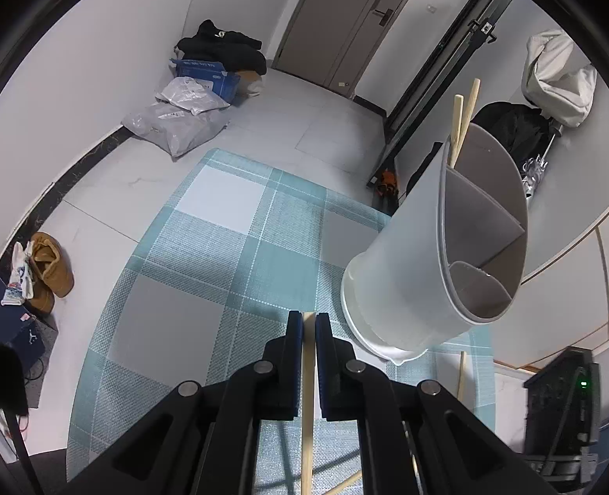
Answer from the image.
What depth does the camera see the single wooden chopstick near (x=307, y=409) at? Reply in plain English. 4.1 inches.
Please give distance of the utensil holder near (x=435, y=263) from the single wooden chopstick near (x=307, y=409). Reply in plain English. Approximately 4.0 inches.
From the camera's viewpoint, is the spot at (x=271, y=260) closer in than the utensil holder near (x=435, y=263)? No
